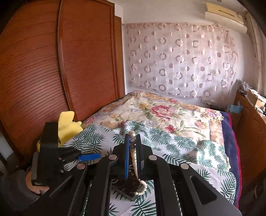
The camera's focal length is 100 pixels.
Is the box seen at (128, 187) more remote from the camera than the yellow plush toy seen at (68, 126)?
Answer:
no
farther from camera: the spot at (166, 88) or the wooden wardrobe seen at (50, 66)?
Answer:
spot at (166, 88)
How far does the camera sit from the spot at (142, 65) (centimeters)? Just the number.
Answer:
197.2
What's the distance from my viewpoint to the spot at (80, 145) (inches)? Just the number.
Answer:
14.5
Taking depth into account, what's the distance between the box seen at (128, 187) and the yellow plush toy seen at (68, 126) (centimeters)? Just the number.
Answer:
61.8
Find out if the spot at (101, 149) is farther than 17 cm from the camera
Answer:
yes
